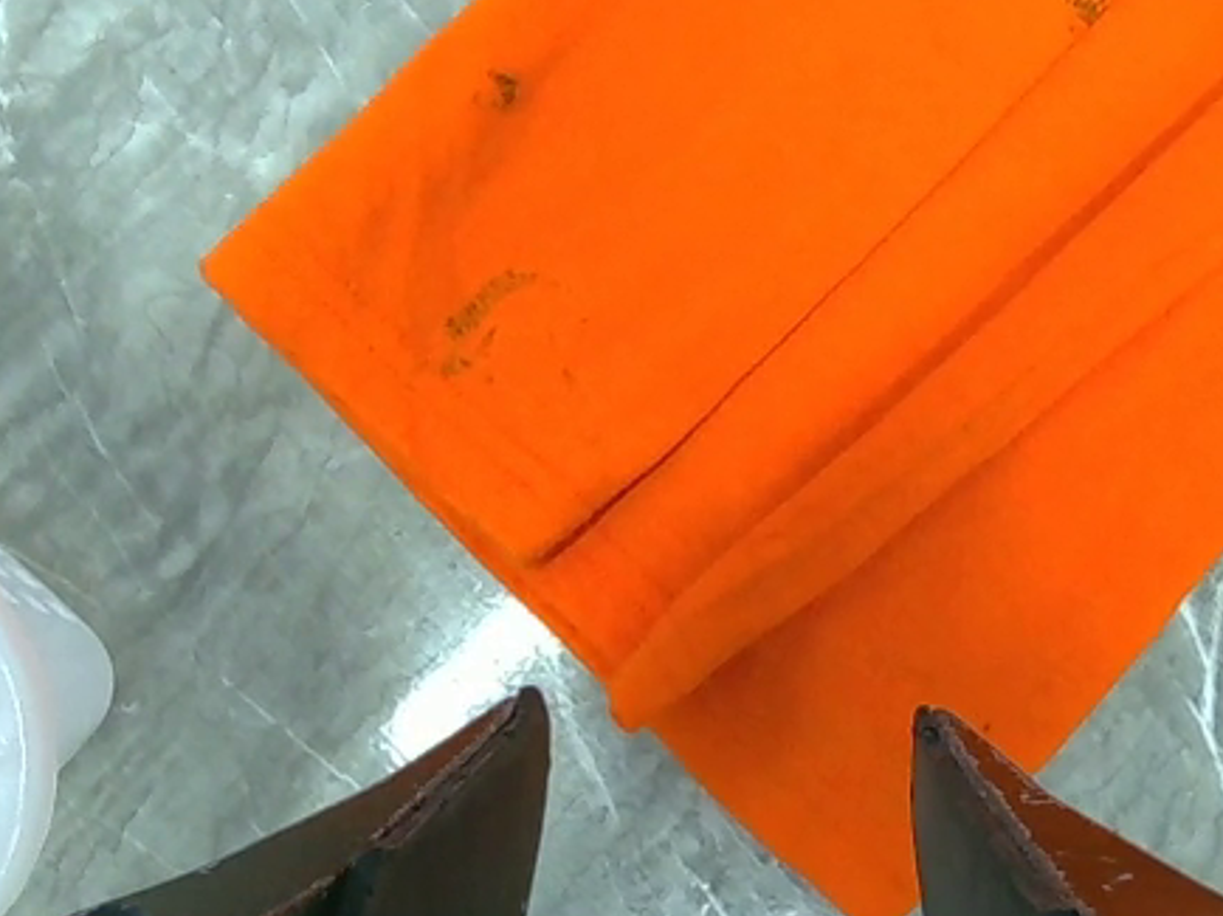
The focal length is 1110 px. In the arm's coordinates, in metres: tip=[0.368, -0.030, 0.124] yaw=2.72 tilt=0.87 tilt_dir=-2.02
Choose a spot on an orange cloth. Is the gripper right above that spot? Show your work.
Orange cloth: pixel (846, 302)
Going straight down, the gripper lands at: (733, 669)
Offset right in the picture ≈ 0.026 m
Offset up in the picture ≈ 0.085 m
Picture right, in the arm's axes = (cos(yaw), sin(yaw)) = (cos(2.72), sin(2.72)) = (-0.912, 0.409)
Picture up, in the arm's axes = (-sin(yaw), cos(yaw)) = (-0.409, -0.912)
Move = offset right × picture right + offset up × picture up = 0.026 × (-0.912, 0.409) + 0.085 × (-0.409, -0.912) = (-0.058, -0.067) m
Target = tip + move = (0.368, -0.030) + (-0.058, -0.067) = (0.310, -0.097) m
Distance to move = √((-0.058)² + (-0.067)²) = 0.089 m
Lined up (within 0.02 m)? 0.089 ≥ 0.02, so no
